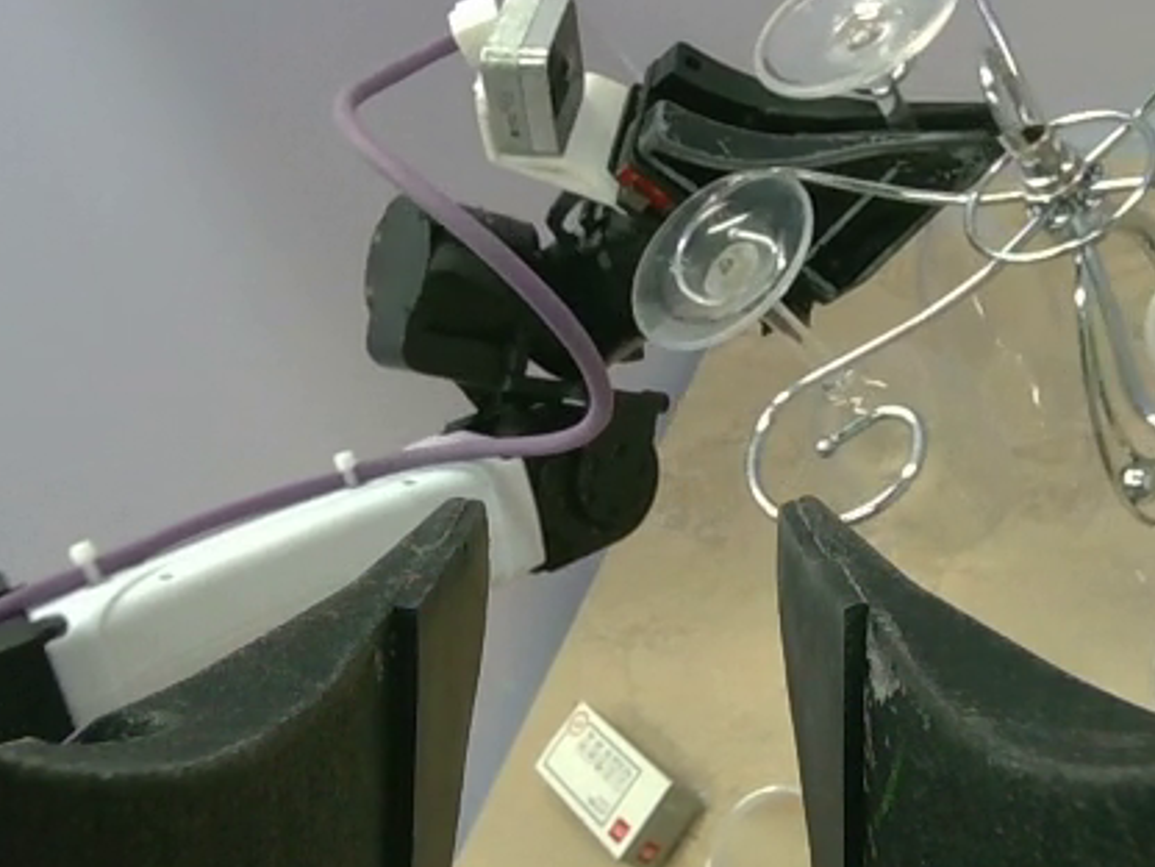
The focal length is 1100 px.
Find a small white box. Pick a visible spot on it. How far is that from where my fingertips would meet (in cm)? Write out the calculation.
Where the fingertips would meet: at (632, 522), depth ≈ 15.0 cm
Small white box: at (631, 807), depth ≈ 65.9 cm
Ahead = object depth − fingertip depth = 65.9 − 15.0 = 50.9 cm
Right of the fingertips ≈ -0.4 cm
Down from the fingertips ≈ 22.7 cm
Total distance = √(ahead² + right² + down²) = √(50.9² + (-0.4)² + 22.7²) = 55.7 cm
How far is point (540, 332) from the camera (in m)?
0.44
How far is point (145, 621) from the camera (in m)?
0.35
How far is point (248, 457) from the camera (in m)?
0.74
